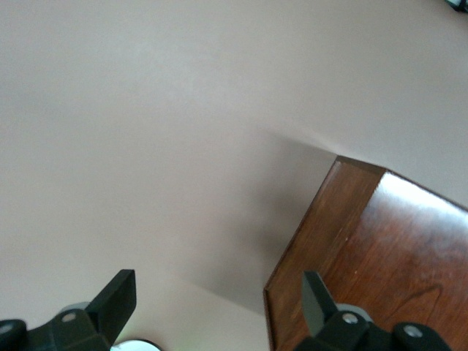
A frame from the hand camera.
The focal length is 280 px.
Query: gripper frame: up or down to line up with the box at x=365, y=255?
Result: down
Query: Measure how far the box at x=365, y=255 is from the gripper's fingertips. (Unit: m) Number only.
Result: 0.316
